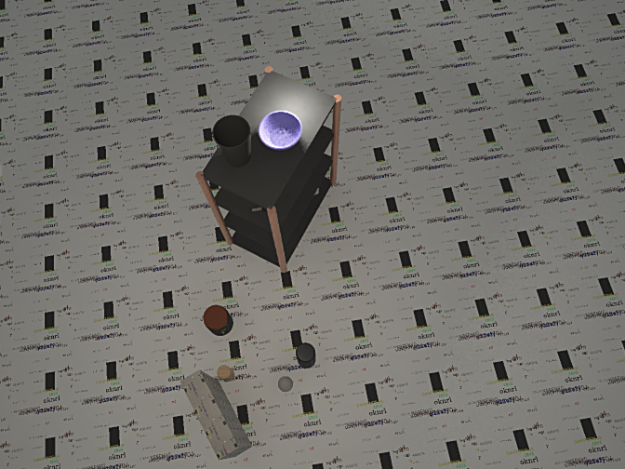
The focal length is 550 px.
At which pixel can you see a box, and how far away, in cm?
(216, 415), 127.3 cm

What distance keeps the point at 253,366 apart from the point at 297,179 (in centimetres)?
55.9

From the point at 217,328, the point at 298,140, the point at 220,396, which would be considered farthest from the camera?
the point at 217,328

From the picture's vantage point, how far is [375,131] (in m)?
1.841

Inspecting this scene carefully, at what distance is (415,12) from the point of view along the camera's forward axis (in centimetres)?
201.1

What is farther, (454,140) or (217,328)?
(454,140)

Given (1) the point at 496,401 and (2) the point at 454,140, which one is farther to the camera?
(2) the point at 454,140

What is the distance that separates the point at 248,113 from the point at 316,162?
0.754ft

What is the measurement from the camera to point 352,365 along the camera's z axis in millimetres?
1575

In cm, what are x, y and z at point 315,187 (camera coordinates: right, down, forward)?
(0.9, -13.6, 159.1)

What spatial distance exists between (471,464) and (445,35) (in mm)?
1404

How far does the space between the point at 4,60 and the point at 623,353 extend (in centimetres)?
226.3

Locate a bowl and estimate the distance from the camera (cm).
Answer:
(280, 130), 130.7 cm

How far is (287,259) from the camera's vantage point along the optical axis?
65.95 inches

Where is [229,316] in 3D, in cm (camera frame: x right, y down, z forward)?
(-23.6, 23.3, 154.5)

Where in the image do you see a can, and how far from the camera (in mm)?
[305,355], 1453 mm

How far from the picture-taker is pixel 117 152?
71.98 inches

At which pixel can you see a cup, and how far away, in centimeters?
(232, 137), 126.3 centimeters

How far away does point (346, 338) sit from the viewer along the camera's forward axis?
1.602 meters

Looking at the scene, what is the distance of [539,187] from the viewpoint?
176.2cm

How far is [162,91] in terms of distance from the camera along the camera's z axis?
1.911 m
